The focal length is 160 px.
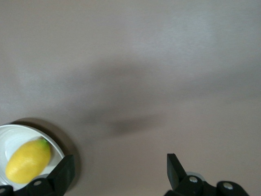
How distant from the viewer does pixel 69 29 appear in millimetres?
269

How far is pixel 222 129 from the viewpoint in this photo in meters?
0.282

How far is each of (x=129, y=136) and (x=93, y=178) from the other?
13.3 centimetres

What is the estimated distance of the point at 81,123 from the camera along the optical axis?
1.023 feet

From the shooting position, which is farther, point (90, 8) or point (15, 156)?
point (15, 156)

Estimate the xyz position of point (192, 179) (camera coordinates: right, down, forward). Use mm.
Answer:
(40, 53, 103)

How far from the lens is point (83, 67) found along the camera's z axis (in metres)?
0.283

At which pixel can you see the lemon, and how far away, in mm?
(28, 160), 282 mm

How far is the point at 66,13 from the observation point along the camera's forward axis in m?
0.263

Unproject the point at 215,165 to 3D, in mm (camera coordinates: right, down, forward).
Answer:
(162, 130, 302)

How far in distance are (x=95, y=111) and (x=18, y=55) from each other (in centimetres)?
17.7

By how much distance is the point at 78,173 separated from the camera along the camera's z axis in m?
0.344

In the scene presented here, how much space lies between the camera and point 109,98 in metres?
0.292

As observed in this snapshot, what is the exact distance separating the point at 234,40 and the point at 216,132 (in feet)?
0.518

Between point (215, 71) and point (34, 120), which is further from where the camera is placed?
point (34, 120)

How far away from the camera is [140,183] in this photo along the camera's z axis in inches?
13.07

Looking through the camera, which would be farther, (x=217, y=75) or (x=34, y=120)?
(x=34, y=120)

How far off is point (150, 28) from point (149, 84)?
3.60 inches
